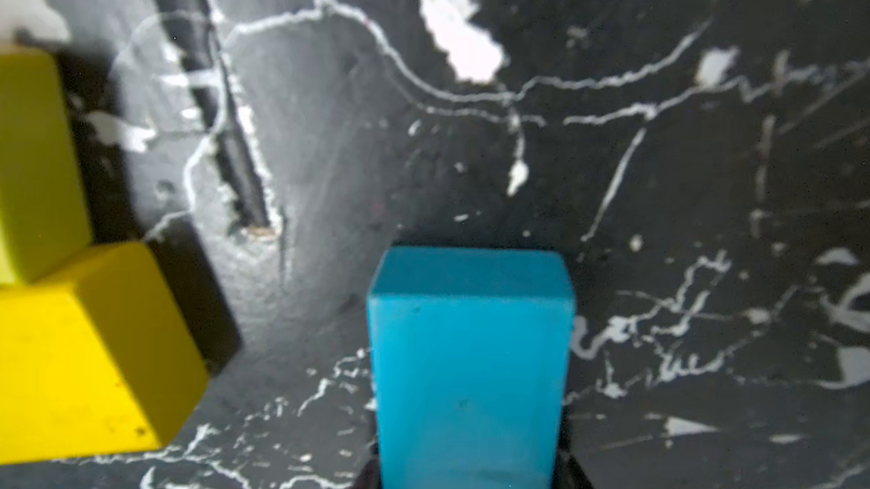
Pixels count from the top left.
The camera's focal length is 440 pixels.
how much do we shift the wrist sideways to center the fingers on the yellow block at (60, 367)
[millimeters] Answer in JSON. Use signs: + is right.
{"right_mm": -61}

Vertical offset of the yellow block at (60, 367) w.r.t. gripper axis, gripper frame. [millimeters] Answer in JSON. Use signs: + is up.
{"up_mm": 41}

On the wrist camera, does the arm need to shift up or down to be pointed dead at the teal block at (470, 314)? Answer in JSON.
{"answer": "up"}

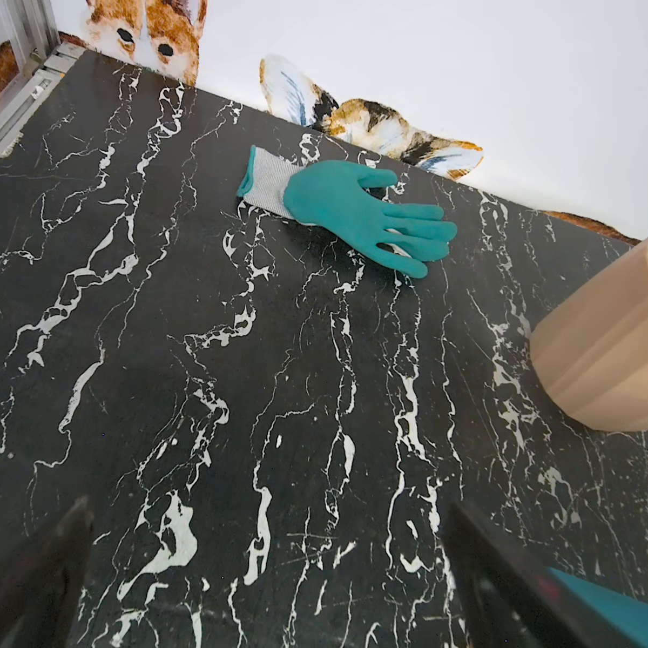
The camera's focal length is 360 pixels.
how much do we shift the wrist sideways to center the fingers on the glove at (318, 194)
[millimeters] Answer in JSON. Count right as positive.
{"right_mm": 45}

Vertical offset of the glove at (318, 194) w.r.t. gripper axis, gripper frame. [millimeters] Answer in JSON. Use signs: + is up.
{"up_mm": 29}

